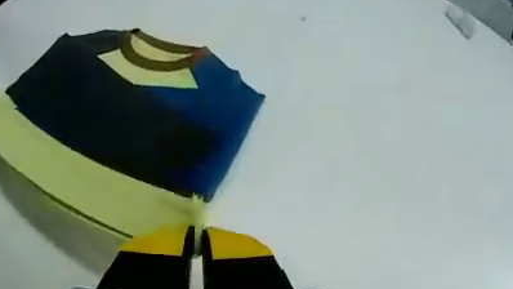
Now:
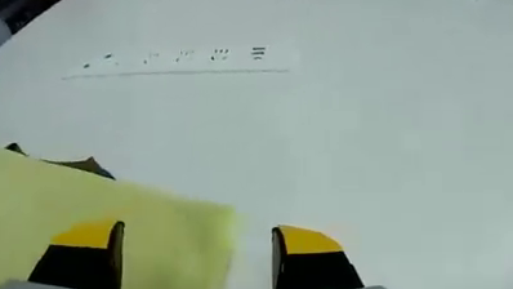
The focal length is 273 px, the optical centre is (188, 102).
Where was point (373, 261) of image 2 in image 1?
[341, 125]
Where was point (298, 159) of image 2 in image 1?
[315, 75]
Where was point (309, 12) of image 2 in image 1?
[339, 5]
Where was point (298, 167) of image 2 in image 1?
[314, 78]
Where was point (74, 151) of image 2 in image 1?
[192, 41]
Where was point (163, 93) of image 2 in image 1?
[247, 24]
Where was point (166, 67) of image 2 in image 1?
[248, 9]
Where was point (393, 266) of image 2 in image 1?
[350, 131]
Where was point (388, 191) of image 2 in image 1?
[353, 102]
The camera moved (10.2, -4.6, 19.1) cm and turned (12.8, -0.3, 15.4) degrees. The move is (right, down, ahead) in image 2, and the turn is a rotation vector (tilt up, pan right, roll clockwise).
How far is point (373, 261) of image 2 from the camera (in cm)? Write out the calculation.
Match in image 1: (341, 125)
Lens distortion: too large to triangulate
Depth by eye: about 10.7 cm
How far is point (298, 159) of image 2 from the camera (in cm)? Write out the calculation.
Match in image 1: (315, 75)
Lens distortion: too large to triangulate
Depth by eye: about 17.6 cm
